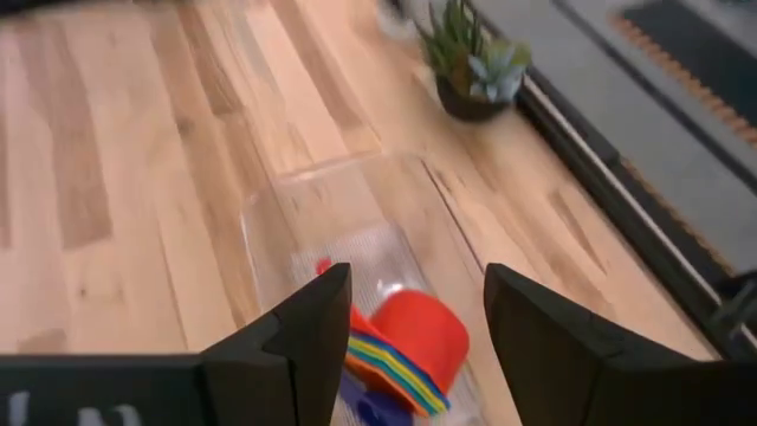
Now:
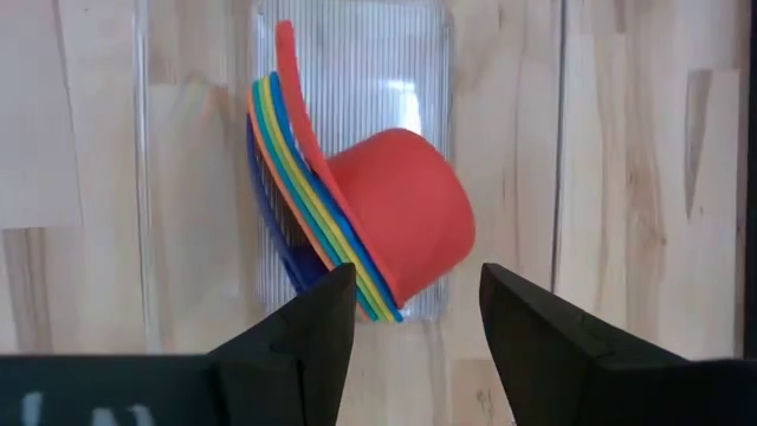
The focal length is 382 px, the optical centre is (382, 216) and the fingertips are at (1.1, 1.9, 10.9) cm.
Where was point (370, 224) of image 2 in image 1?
[404, 343]
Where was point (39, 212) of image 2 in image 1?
out of view
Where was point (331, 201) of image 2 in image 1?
[377, 341]
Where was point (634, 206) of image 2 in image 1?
[567, 281]
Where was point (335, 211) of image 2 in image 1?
[380, 344]
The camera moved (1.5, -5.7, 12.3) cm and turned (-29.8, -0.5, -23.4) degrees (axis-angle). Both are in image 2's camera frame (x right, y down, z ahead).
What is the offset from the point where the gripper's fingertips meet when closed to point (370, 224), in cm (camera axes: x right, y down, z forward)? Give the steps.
In image 1: (404, 343)
Lens distortion: small
Corrected for the turn = (404, 343) rotated by (29.8, 0.5, 23.4) degrees = (396, 143)
Disparity in y = 143 - 224 = -81 px
Pixels from centre = 143 - 216 = -73 px
Depth = (focal length * move down - pixels from centre * move ahead) / disparity = (382 * (-5.7) - (-73) * 12.3) / (-81) = (-2177.4 - (-897.9)) / (-81) = -1279.5 / (-81) = 15.8 cm
Right of the camera = (x - centre x) * depth / focal length = (370 - 382) * 15.8 / 382 = -0.5 cm
Down from the camera = (y - centre y) * depth / focal length = (224 - 216) * 15.8 / 382 = 0.3 cm
From the fingertips = (right, down, depth) - fingertips = (-0.5, 0.3, 15.8) - (1.1, 1.9, 10.9) = (-1.6, -1.6, 4.9) cm
Would the fingertips close on that exact spot? no
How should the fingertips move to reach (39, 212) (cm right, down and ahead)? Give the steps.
In image 1: out of view, so can't triangulate
Depth by eye: about 22.1 cm
Right of the camera: about -20.1 cm
Down from the camera: about -0.2 cm
From the fingertips = (right, down, depth) - fingertips = (-20.1, -0.2, 22.1) - (1.1, 1.9, 10.9) = (-21.2, -2.1, 11.2) cm
Would the fingertips close on that exact spot? no
